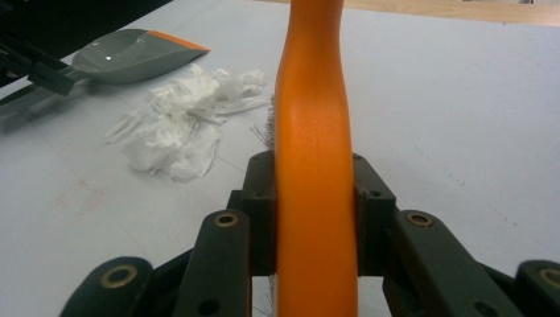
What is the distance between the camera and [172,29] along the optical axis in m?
0.491

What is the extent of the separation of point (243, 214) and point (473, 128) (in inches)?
8.55

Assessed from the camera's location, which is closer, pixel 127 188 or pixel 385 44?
pixel 127 188

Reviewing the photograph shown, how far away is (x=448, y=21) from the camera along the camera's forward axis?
1.096 ft

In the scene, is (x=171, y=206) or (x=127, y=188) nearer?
(x=171, y=206)

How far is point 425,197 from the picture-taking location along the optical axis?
186mm

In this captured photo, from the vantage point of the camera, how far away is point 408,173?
202mm

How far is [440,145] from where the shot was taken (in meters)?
0.213

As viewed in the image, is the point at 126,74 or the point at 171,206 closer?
the point at 171,206

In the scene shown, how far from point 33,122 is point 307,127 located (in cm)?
42.9

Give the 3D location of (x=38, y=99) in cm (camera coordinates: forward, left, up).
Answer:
(37.1, 31.3, 7.6)

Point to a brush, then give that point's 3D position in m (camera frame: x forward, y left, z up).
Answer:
(313, 111), at (0.083, -0.010, 0.013)

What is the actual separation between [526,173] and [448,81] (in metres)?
0.112

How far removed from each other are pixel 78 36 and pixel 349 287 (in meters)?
0.694

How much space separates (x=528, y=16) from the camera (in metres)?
0.328

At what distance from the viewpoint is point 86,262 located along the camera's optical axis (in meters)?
0.206

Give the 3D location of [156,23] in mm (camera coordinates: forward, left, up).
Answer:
(530, 229, 251)

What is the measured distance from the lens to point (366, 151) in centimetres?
22.4
